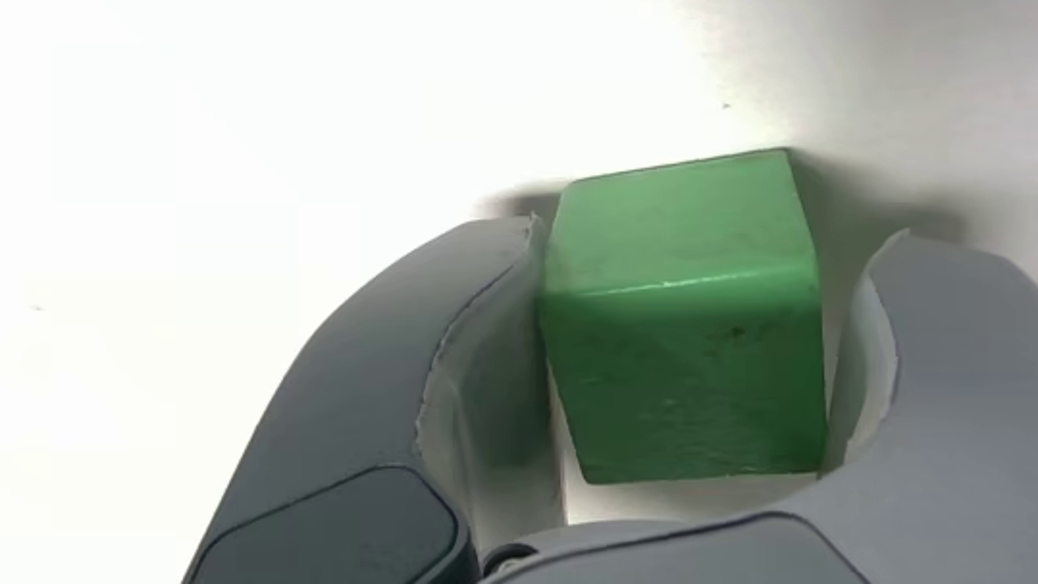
the green cube, width
(in m) Tell me briefly.
0.039 m wide.

Checking: how far is the green cube from my camera right now? (in m) Tell me briefly.
Around 0.106 m.

